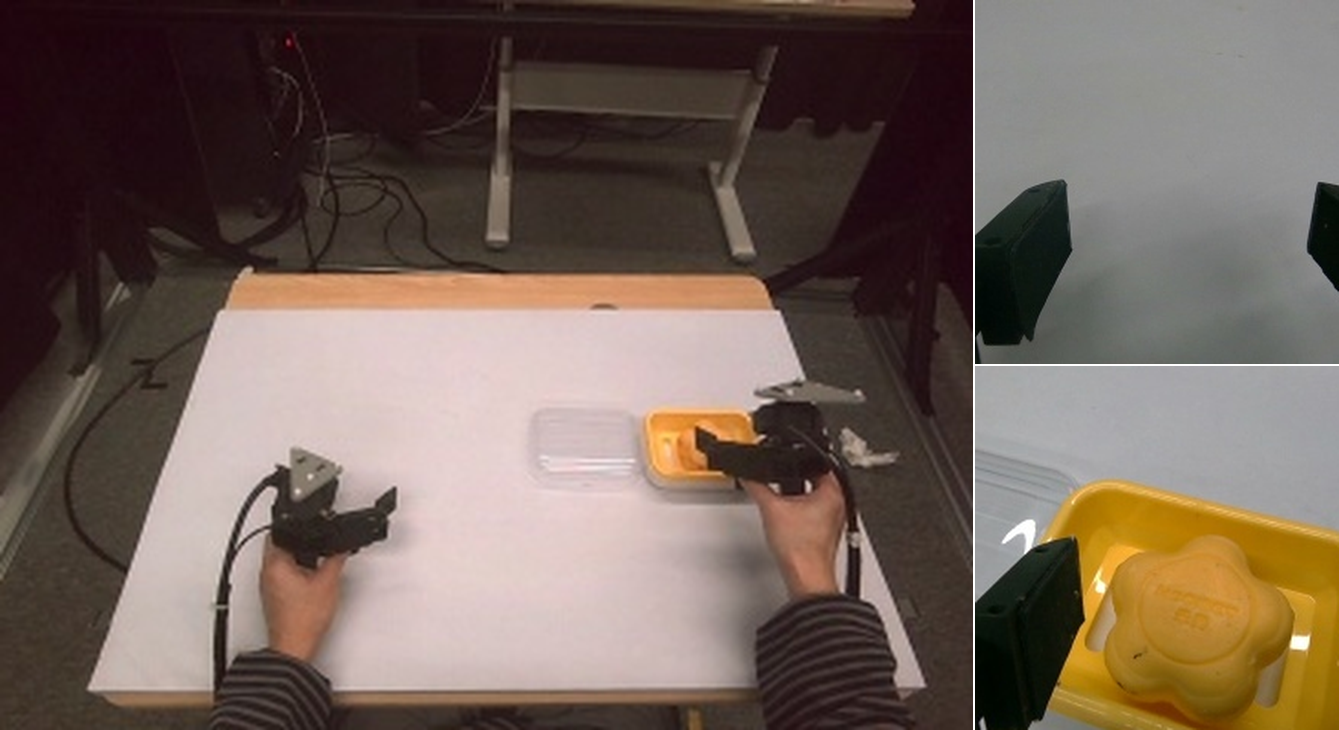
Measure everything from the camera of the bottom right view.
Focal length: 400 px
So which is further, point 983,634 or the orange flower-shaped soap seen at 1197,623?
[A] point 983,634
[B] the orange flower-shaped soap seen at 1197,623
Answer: B
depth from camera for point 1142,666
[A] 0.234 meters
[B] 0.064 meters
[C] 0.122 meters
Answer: C
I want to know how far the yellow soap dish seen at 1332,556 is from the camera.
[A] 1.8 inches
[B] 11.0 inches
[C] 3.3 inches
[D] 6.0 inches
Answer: D
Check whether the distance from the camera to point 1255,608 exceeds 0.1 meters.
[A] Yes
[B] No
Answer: A
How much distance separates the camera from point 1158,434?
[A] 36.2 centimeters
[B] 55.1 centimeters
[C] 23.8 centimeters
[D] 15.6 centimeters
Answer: C
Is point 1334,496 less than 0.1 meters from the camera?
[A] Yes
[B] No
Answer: B
